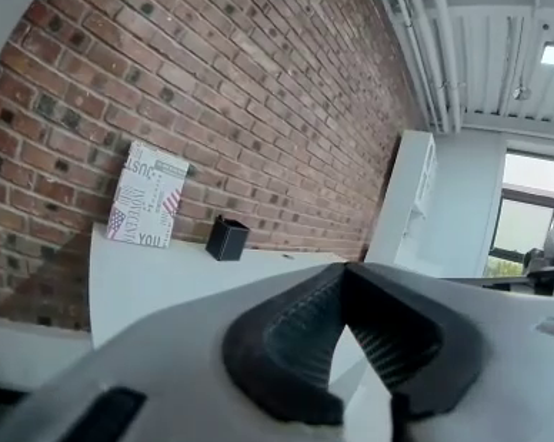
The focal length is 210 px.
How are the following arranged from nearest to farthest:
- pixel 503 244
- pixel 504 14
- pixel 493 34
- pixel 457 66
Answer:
pixel 504 14 → pixel 493 34 → pixel 457 66 → pixel 503 244

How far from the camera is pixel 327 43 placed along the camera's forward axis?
80.2 cm

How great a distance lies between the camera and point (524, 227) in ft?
5.638

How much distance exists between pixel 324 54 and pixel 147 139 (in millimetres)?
857

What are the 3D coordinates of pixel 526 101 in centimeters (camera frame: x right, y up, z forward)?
(284.6, 122.5, 116.1)

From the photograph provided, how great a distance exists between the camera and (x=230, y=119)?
2.331 ft

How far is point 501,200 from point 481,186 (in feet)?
1.545

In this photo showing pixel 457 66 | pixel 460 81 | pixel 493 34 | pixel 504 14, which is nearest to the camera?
pixel 504 14

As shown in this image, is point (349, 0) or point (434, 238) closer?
point (349, 0)

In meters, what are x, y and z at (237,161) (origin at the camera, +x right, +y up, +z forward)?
(-0.150, 0.212, 0.794)

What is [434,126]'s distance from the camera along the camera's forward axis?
7.370 feet

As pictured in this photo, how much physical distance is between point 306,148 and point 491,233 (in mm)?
2613

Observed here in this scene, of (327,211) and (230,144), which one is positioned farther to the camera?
(327,211)

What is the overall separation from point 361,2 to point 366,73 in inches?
18.73

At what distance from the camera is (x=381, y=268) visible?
10.0 cm

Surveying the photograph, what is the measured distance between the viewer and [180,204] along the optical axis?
72.4 centimetres

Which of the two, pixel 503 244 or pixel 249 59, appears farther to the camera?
pixel 503 244

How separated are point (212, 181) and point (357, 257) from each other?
55.96 inches

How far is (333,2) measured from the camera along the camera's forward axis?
70.5 cm

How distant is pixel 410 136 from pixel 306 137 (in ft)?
4.036

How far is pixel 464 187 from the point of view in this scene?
2.069 metres

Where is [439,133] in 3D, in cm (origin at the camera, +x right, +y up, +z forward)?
(223.6, 115.1, 226.7)

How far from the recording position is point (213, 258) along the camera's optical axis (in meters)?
0.732
